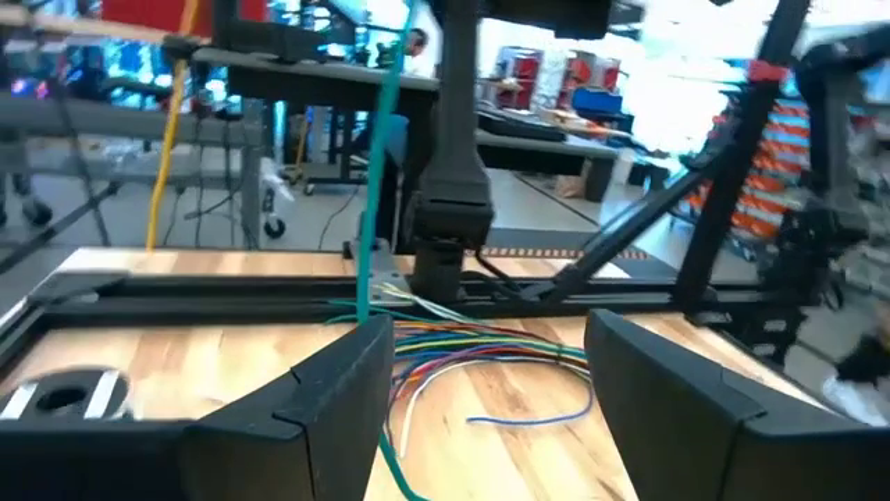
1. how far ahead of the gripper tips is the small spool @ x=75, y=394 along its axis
14.2 cm
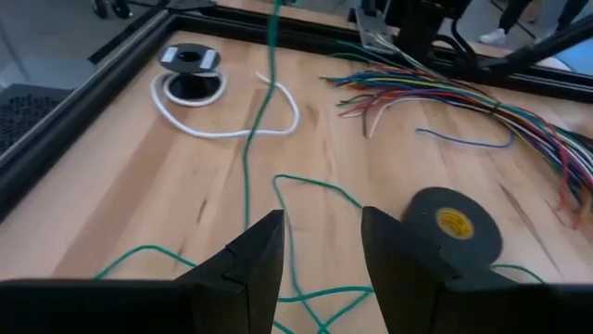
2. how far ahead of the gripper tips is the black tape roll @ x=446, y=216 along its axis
12.2 cm
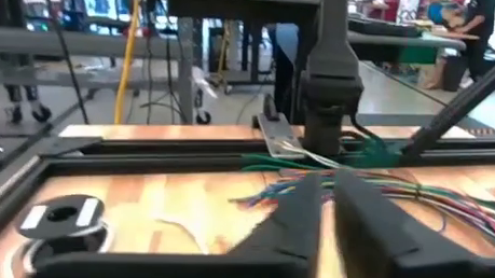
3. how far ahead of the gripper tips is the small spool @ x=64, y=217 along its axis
17.3 cm
